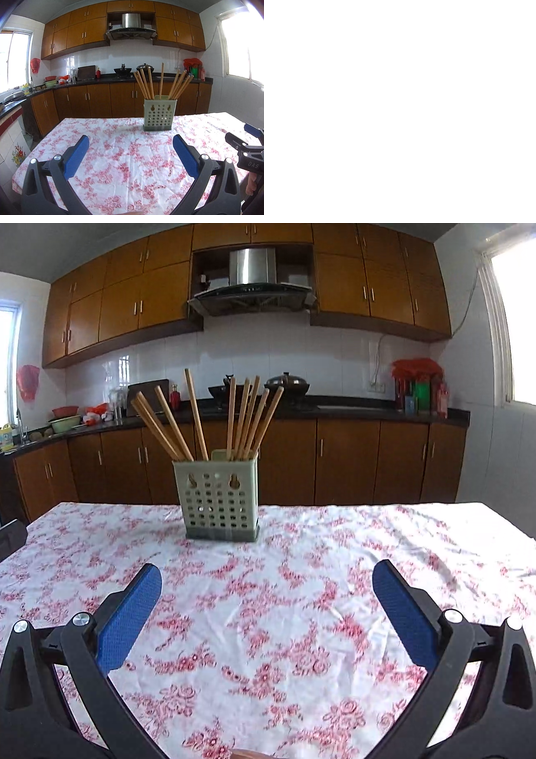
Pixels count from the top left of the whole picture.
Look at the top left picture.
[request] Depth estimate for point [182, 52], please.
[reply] The camera is separated from point [182, 52] by 1.84 m.
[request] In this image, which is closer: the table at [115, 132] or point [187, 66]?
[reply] Of the table at [115, 132] and point [187, 66], the lower depth value goes to the table at [115, 132].
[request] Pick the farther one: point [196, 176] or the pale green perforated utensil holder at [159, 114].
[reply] In terms of distance to the camera, between point [196, 176] and the pale green perforated utensil holder at [159, 114] the larger belongs to the pale green perforated utensil holder at [159, 114].
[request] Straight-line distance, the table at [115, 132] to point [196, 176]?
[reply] A straight line from the table at [115, 132] to point [196, 176] would be 0.40 m long.
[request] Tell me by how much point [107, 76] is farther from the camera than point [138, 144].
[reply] How much farther point [107, 76] is than point [138, 144] from the camera: 1.61 m.
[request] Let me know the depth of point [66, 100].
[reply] Along the camera's viewing axis, point [66, 100] is 1.54 m out.
